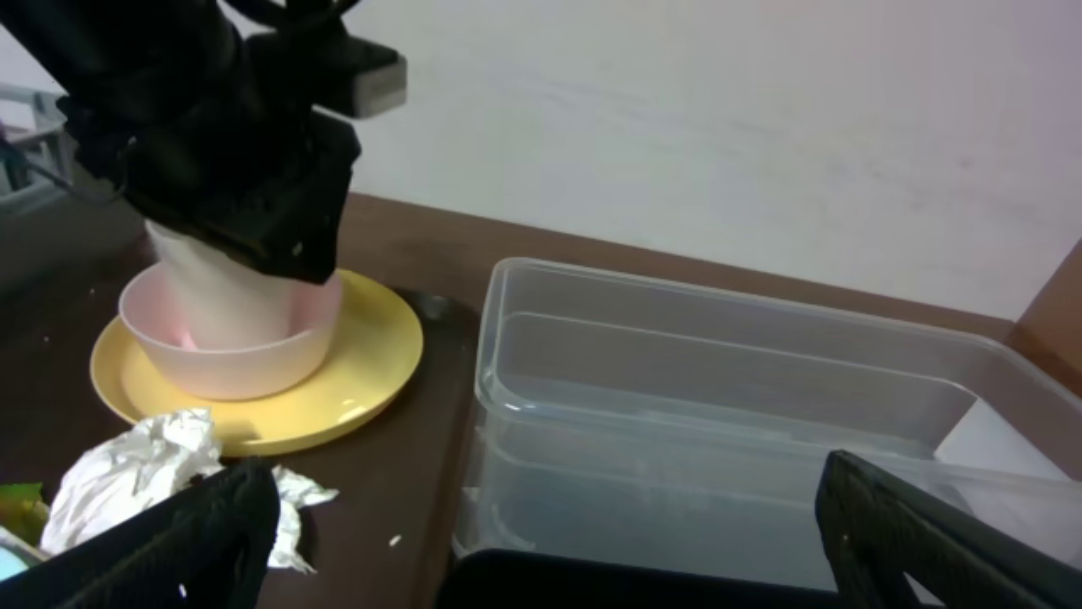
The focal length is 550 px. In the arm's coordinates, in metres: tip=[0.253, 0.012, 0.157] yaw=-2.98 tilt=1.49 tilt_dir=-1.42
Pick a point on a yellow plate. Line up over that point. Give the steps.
Yellow plate: at (295, 420)
Going straight down, the gripper lands: below the image
Offset right in the image ~ -0.115 m
Offset up in the image ~ 0.170 m
Image right, in the arm's axes = (cos(yaw), sin(yaw)) = (cos(-2.98), sin(-2.98)) = (-0.987, -0.161)
Image up, in the arm's axes = (-sin(yaw), cos(yaw)) = (0.161, -0.987)
Move = offset right * image right + offset up * image up = -0.115 * (-0.987, -0.161) + 0.170 * (0.161, -0.987) = (0.141, -0.149) m
Target = tip + move = (0.253, 0.012) + (0.141, -0.149) = (0.394, -0.137) m
Length of the move = sqrt(0.141**2 + (-0.149)**2) = 0.205 m
Lined up before moving (within 0.02 m)? 0.205 >= 0.02, so no
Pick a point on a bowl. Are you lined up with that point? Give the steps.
Bowl: at (249, 373)
Going straight down, the gripper lands: below the image
Offset right in the image ~ -0.140 m
Offset up in the image ~ 0.174 m
Image right, in the arm's axes = (cos(yaw), sin(yaw)) = (cos(-2.98), sin(-2.98)) = (-0.987, -0.161)
Image up, in the arm's axes = (-sin(yaw), cos(yaw)) = (0.161, -0.987)
Move = offset right * image right + offset up * image up = -0.140 * (-0.987, -0.161) + 0.174 * (0.161, -0.987) = (0.166, -0.149) m
Target = tip + move = (0.253, 0.012) + (0.166, -0.149) = (0.419, -0.137) m
Length of the move = sqrt(0.166**2 + (-0.149)**2) = 0.223 m
Lined up (within 0.02 m)? 0.223 >= 0.02, so no
